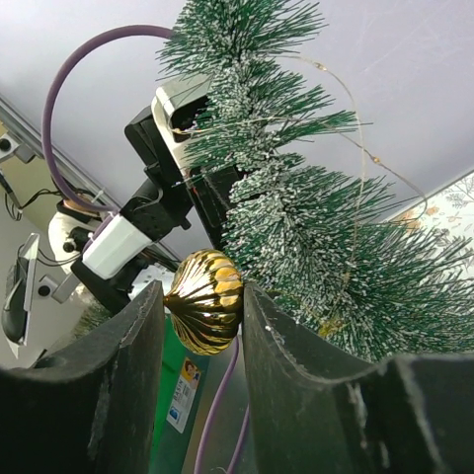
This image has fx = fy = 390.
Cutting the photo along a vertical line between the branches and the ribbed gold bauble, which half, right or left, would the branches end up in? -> right
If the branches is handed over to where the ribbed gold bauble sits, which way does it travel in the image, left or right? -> left
